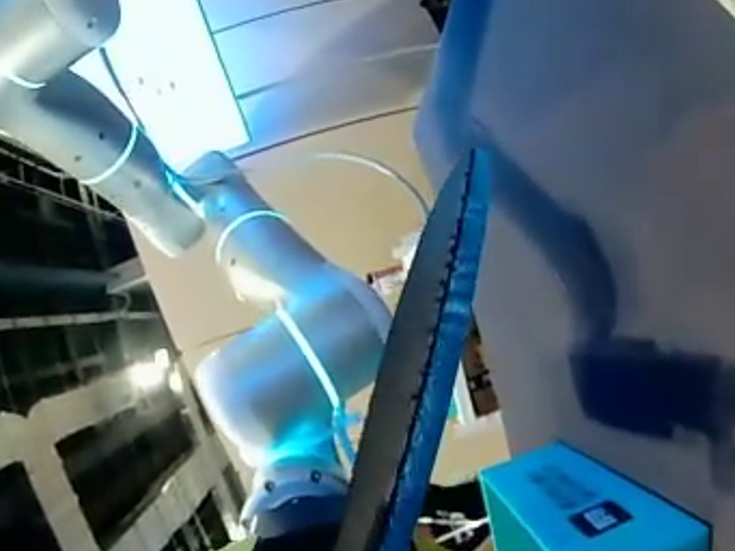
How much farther from the camera is the point at <3, 362> than the point at <453, 72>?
Answer: 326.6 cm.
I'd like to know which is nearer the camera: the point at <617, 435> or the point at <29, 506>.
Answer: The point at <617, 435>.
What's the distance from my viewpoint to the point at <147, 491>?
Answer: 542.0 cm.
Along the viewing direction, how far away is the point at <677, 151>?
Answer: 27.1 cm.
